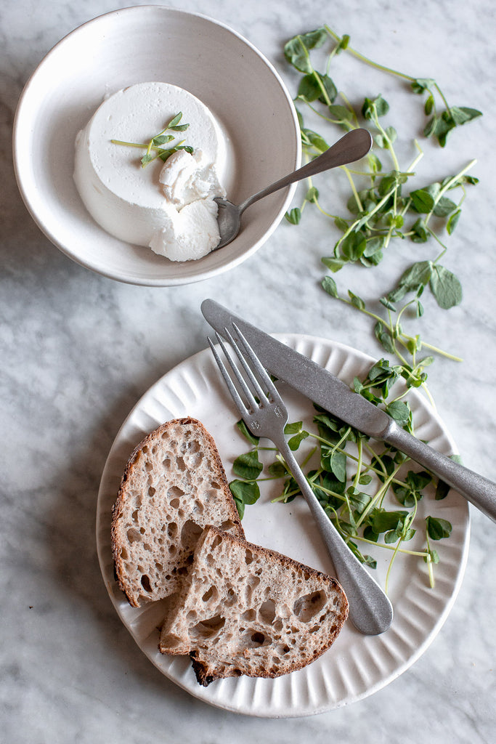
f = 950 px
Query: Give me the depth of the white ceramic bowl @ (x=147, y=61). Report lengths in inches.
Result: Around 21.2 in.
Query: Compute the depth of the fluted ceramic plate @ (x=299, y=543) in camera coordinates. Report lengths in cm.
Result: Approximately 53.8 cm.
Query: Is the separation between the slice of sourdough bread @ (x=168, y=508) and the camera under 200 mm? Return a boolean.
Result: False
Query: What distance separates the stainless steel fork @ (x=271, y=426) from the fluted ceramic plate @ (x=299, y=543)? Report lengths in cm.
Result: Close to 6.8 cm.
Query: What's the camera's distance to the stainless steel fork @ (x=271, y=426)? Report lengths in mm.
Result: Its depth is about 537 mm.
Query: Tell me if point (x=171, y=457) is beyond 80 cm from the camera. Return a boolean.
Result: False
